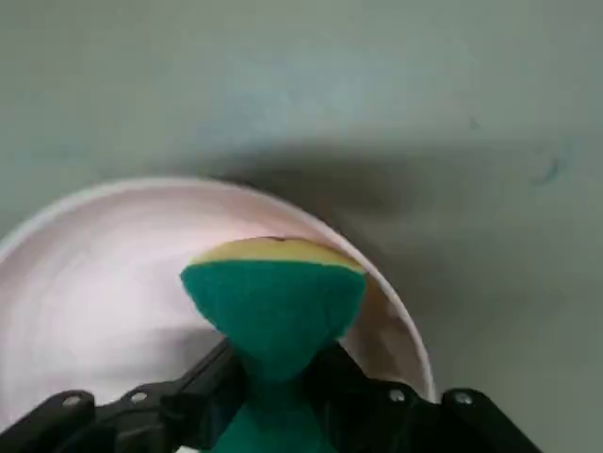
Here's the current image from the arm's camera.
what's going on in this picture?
a black gripper is holding a green and yellow sponge over a pale pinkish dish on a plain greyish-green surface.
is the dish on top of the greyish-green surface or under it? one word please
on
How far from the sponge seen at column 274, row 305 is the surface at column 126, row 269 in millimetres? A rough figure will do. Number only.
74
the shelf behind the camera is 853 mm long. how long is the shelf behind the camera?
853 mm
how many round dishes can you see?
there is one round dish.
